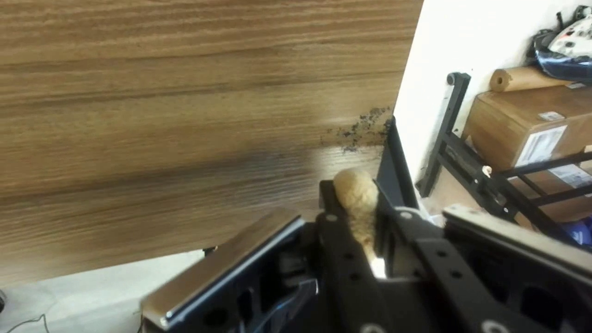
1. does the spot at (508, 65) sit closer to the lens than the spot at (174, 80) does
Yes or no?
no
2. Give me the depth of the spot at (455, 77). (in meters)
1.092 m
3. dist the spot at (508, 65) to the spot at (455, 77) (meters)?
0.208 m
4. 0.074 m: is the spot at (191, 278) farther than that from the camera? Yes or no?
yes
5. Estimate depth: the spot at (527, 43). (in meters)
1.099 m
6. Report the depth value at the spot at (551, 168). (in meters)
1.094 m
